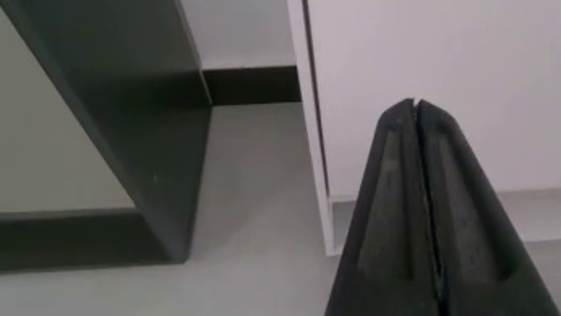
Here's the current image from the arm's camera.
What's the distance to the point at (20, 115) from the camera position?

around 18.1 in

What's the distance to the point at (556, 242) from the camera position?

around 25.0 in

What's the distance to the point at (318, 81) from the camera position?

around 16.1 in

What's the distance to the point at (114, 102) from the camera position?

around 20.0 in

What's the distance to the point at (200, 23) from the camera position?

around 28.6 in

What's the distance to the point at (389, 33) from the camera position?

around 14.4 in

